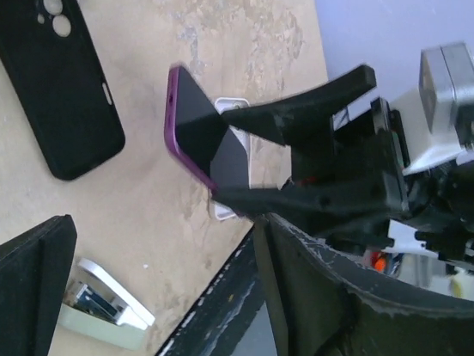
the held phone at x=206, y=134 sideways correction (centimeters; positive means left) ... -2.3
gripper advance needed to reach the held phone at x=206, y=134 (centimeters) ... 11.3
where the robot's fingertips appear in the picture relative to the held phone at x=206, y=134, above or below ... below
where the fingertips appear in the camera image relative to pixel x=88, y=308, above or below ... above
